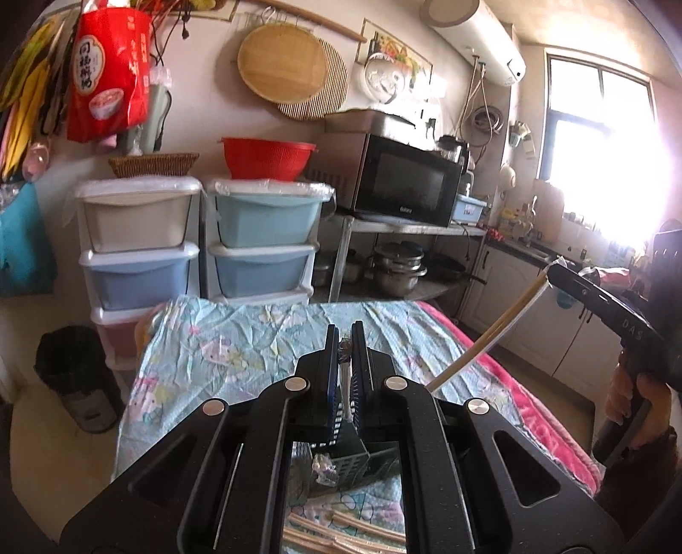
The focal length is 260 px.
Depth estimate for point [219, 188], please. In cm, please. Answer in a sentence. The camera sees point [219, 188] at a depth of 55 cm.
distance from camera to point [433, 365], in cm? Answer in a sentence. Point [433, 365] lies at roughly 54 cm from the camera.
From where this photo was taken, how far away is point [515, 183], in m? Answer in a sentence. The camera is separated from point [515, 183] by 1.67 m.
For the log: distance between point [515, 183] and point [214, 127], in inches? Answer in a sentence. Between point [515, 183] and point [214, 127], the distance is 81 in.
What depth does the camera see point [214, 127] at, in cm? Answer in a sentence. In camera coordinates, point [214, 127] has a depth of 74 cm.
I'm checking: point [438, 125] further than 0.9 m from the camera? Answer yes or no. yes
